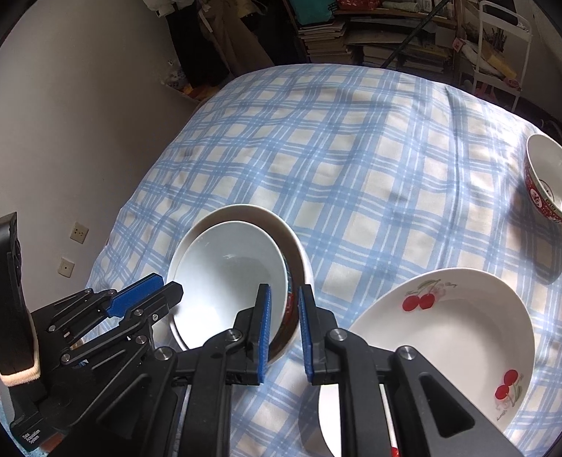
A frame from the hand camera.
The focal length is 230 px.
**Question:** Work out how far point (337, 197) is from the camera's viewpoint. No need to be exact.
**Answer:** 22 centimetres

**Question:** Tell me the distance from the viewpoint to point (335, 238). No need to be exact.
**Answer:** 20 centimetres

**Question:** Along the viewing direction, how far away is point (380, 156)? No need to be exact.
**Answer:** 22 centimetres

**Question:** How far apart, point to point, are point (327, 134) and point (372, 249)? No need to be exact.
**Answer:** 16 centimetres

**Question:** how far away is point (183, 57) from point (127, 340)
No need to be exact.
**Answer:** 111 centimetres

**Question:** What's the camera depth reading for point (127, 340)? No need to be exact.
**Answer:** 10 centimetres

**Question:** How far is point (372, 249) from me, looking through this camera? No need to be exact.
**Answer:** 19 centimetres

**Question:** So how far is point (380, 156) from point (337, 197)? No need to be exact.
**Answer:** 7 centimetres

